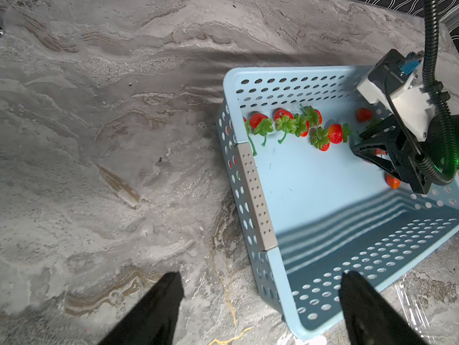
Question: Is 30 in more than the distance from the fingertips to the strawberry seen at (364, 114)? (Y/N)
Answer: Y

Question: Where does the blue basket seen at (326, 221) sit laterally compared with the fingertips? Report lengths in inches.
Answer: 3.2 to the right

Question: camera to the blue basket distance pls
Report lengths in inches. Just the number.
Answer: 12.2

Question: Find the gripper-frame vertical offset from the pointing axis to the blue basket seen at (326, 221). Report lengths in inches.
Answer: 5.0 down

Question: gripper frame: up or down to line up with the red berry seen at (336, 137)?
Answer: down

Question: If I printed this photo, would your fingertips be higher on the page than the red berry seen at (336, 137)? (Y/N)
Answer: N

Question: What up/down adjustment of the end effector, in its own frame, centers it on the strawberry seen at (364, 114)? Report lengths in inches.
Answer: 1.3 down

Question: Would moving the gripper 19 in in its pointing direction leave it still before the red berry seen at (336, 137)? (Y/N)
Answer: N

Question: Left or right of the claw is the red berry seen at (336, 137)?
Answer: right

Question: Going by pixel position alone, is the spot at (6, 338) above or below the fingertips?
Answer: below

